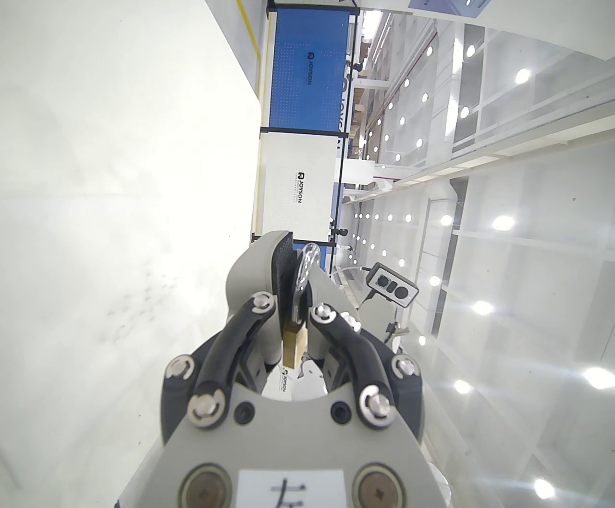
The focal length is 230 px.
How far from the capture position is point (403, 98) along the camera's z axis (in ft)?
18.489

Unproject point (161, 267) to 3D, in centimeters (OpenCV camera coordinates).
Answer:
(-16.4, 1.6, 27.0)

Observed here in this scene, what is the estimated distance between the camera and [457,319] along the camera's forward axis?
430.4 centimetres

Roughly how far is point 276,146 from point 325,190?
82.4cm

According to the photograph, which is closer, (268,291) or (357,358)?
(357,358)

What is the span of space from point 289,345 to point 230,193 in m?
0.414

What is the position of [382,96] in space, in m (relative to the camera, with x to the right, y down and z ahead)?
(2.320, -4.331, 6.154)

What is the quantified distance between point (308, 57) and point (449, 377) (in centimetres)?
584.9

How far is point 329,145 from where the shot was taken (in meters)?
2.804

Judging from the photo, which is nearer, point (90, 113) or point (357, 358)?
point (357, 358)

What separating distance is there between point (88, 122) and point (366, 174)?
19.572ft

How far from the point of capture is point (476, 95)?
373.9 cm

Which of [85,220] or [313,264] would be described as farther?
[85,220]

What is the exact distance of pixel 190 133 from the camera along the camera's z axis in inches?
11.51

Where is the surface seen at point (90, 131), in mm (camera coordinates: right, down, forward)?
(-155, -91, 159)

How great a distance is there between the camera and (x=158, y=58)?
214mm

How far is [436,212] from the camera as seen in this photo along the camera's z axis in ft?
16.378

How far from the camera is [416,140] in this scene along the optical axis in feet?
17.428

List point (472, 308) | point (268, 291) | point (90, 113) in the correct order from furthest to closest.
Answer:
1. point (472, 308)
2. point (90, 113)
3. point (268, 291)

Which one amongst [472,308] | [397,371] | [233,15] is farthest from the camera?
[472,308]

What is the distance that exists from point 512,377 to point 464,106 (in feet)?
15.270

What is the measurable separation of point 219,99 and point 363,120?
736.6 cm

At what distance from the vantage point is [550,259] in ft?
9.402
